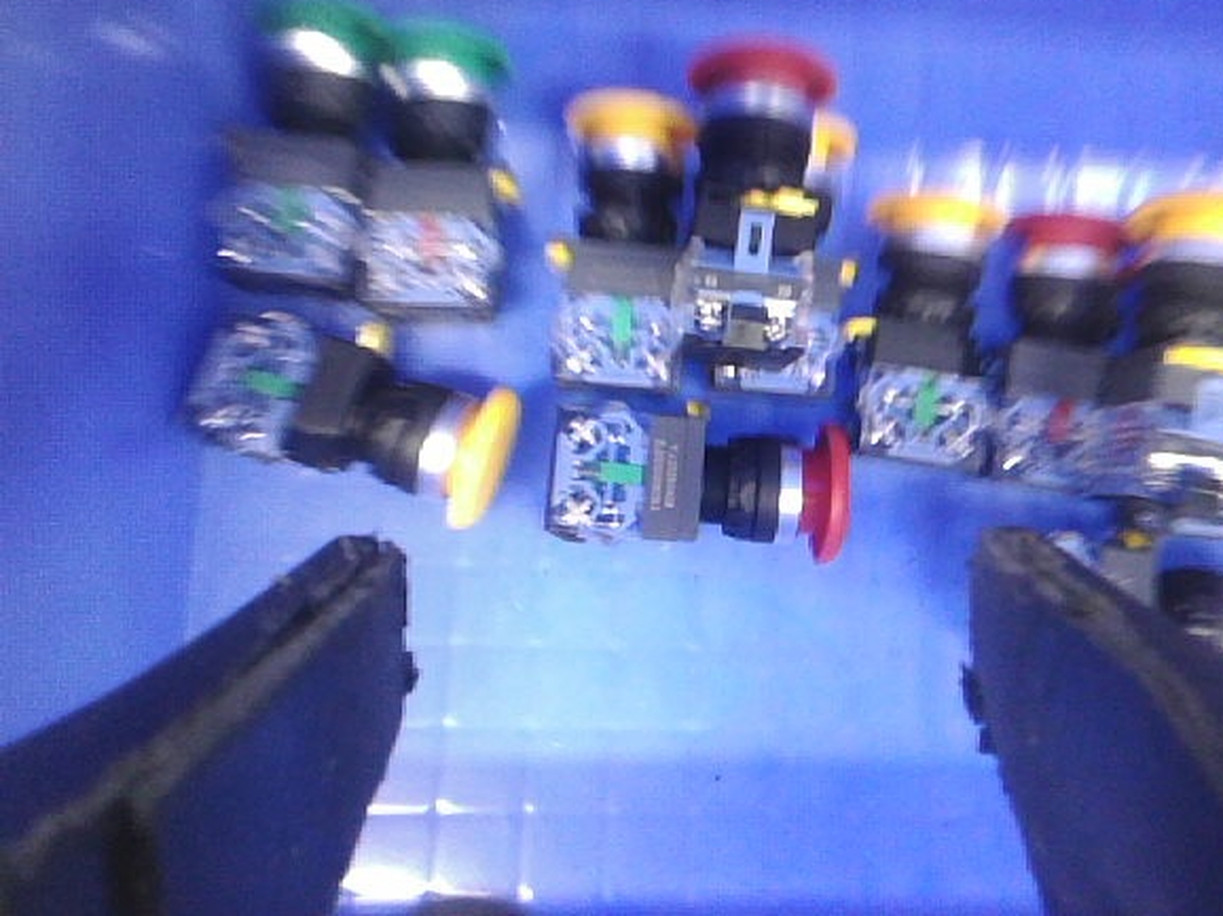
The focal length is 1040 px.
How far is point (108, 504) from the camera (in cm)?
22.2
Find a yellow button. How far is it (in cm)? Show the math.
Location: (491, 430)
Endpoints: (454, 528), (505, 389)
Apparent size = √((505 − 454)² + (528 − 389)²) = 148 px
Real size ≈ 3.6 cm
Distance from the camera = focal length × real size / apparent size = 1040 × 3.6 / 148 = 25.3 cm
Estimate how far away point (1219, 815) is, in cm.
7.1
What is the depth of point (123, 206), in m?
0.219
